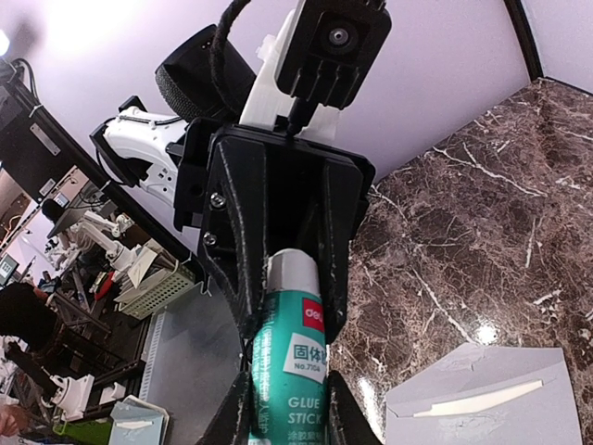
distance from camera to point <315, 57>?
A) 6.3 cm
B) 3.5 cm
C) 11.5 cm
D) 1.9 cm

C) 11.5 cm

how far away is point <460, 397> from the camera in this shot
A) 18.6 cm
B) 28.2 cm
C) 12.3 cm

B) 28.2 cm

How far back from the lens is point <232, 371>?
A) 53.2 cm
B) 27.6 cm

A) 53.2 cm

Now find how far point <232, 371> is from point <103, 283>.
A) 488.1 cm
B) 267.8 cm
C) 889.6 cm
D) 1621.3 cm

B) 267.8 cm

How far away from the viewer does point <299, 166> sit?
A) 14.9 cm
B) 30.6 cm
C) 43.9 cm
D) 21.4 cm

A) 14.9 cm

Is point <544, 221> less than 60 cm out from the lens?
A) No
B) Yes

B) Yes

